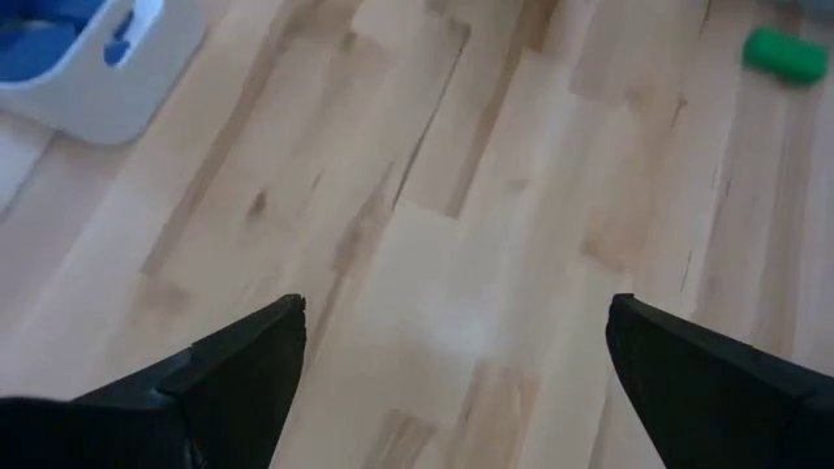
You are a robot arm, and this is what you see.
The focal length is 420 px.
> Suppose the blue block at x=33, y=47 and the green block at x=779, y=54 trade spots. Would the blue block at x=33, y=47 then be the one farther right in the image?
yes
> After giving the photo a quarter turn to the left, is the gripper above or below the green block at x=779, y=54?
below
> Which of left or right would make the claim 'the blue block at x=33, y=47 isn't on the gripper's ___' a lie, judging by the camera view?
left
